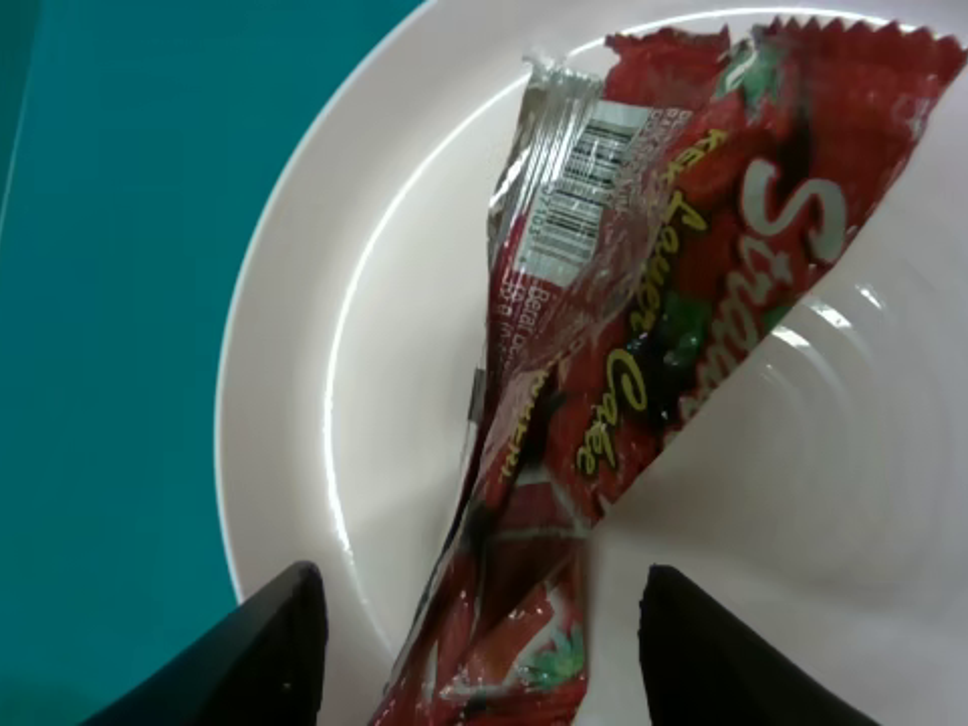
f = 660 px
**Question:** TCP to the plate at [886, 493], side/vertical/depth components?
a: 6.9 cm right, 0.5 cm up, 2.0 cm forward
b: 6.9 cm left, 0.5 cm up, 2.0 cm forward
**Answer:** a: 6.9 cm right, 0.5 cm up, 2.0 cm forward

